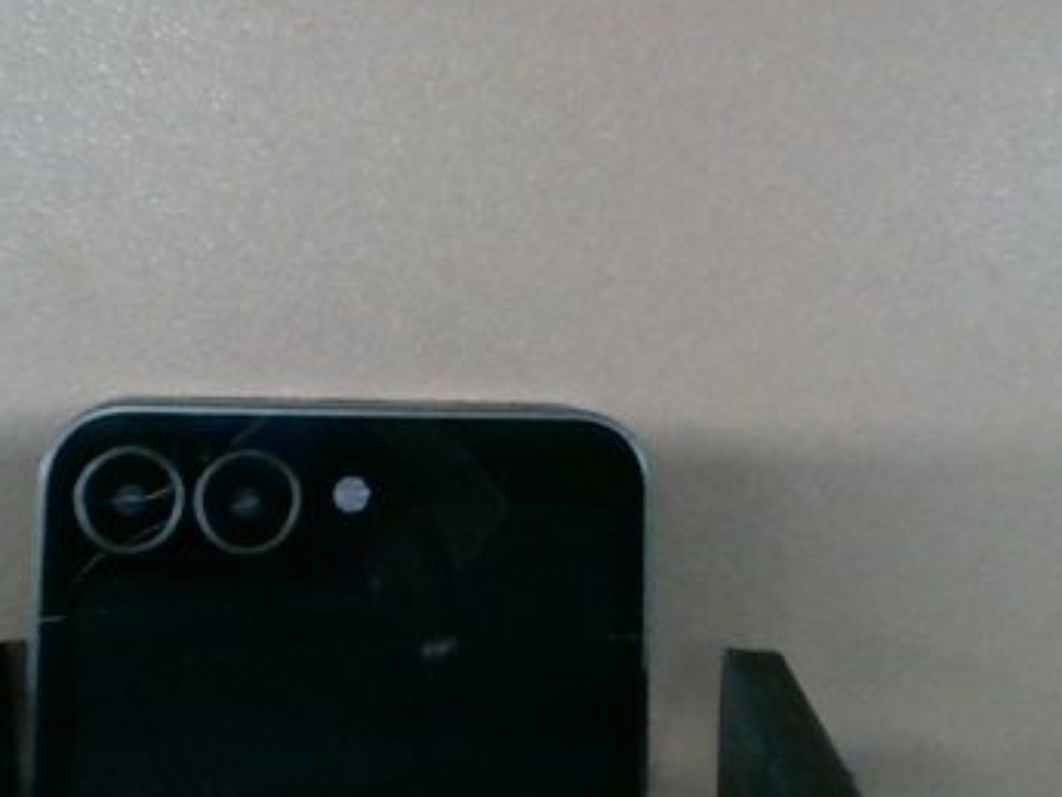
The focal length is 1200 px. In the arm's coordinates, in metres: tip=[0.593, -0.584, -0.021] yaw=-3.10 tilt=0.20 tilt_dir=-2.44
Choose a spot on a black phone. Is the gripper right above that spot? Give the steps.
Black phone: pixel (340, 693)
Spot straight below the gripper: (372, 676)
Gap right in the image ≈ -0.006 m
Gap up in the image ≈ 0.006 m
Image right, in the arm's axes = (cos(yaw), sin(yaw)) = (cos(-3.10), sin(-3.10)) = (-0.999, -0.042)
Image up, in the arm's axes = (-sin(yaw), cos(yaw)) = (0.042, -0.999)
Move = gap right * image right + gap up * image up = -0.006 * (-0.999, -0.042) + 0.006 * (0.042, -0.999) = (0.006, -0.006) m
Goal = tip + move = (0.593, -0.584) + (0.006, -0.006) = (0.599, -0.590) m
Distance to move = sqrt(0.006^2 + (-0.006)^2) = 0.008 m
Lined up (within 0.02 m)? 0.008 < 0.02, so yes
